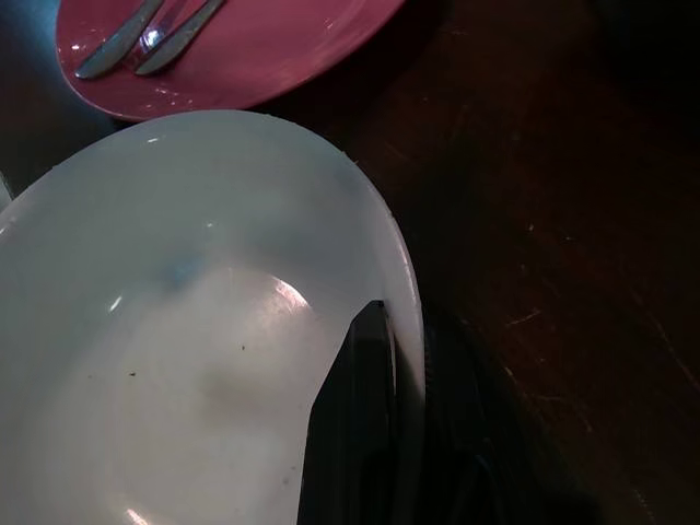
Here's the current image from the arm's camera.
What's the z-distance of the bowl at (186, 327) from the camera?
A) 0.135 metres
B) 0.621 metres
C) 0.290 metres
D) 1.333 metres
A

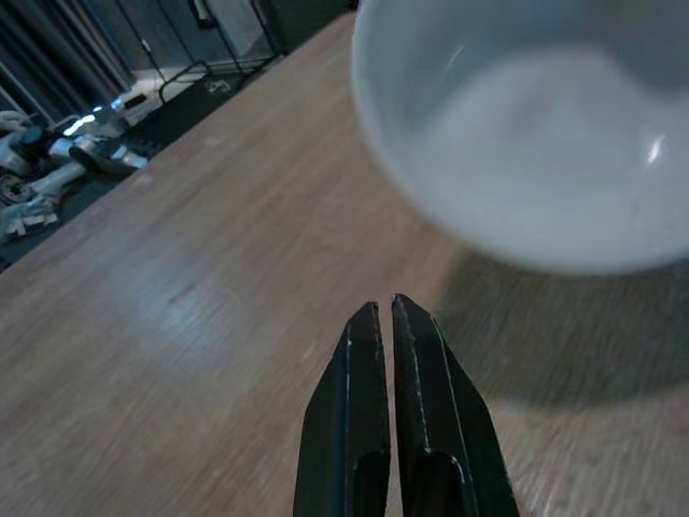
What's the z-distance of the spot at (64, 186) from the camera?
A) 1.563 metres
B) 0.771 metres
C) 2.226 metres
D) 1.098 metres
D

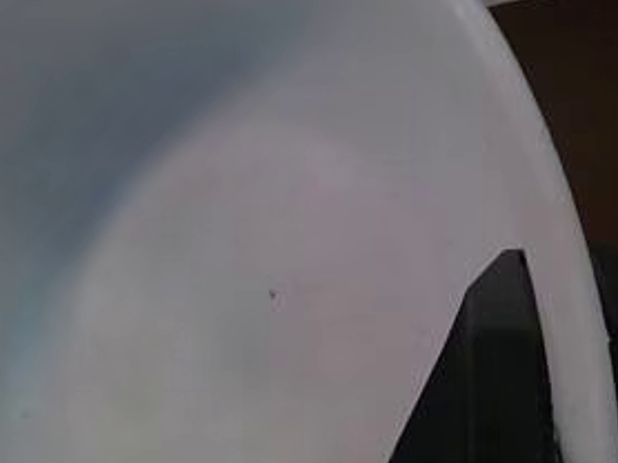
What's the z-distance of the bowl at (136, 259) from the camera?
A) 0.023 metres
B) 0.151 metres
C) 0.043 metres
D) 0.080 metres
B

